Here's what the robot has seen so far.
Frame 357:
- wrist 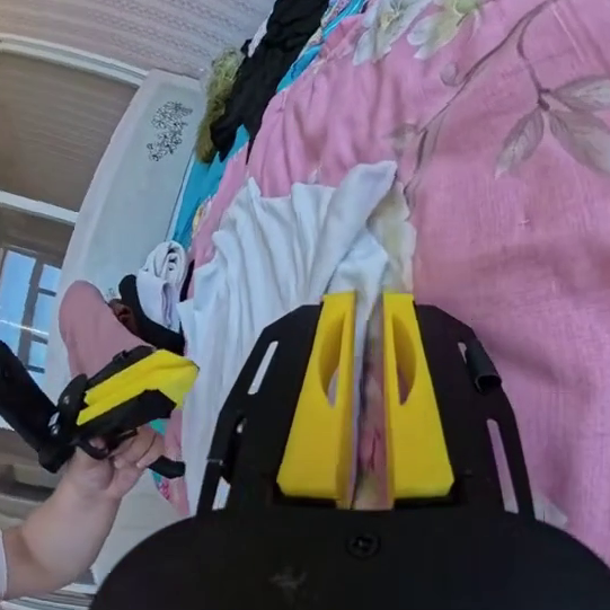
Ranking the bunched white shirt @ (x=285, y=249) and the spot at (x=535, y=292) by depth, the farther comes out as the bunched white shirt @ (x=285, y=249).
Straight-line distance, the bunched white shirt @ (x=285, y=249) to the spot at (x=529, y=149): 28.1 centimeters.
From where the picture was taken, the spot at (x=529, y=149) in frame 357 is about 11.8 centimeters away.
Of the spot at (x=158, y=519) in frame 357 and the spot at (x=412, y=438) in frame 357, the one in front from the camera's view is the spot at (x=412, y=438) in frame 357.
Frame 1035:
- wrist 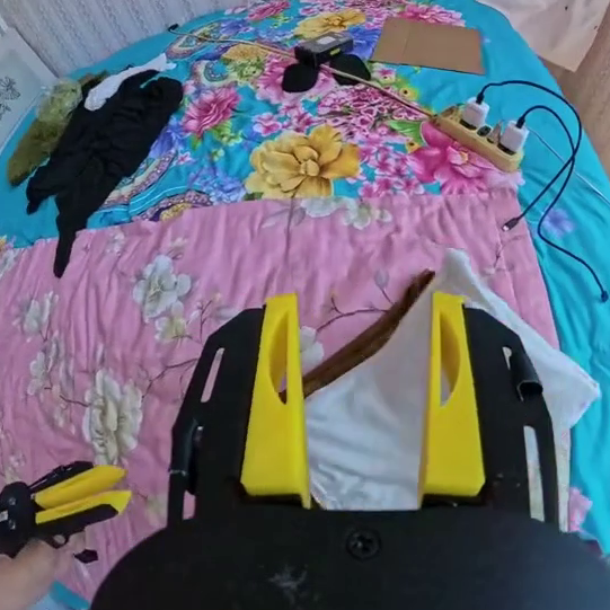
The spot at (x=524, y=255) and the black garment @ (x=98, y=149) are 120.0 centimeters apart.
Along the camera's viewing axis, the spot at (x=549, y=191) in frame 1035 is 52.9 centimeters out.
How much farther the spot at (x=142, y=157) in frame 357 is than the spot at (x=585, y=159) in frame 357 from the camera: 150.9 centimeters.
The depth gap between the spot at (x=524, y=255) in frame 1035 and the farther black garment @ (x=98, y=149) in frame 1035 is 32.4 centimeters.
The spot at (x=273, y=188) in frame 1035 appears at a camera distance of 67.8 centimeters.
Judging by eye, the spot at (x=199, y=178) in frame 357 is 142.9 centimeters from the camera.
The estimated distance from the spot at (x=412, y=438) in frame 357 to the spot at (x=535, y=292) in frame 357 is 9.5 centimeters.
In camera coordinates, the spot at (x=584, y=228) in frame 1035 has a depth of 48.6 centimeters.
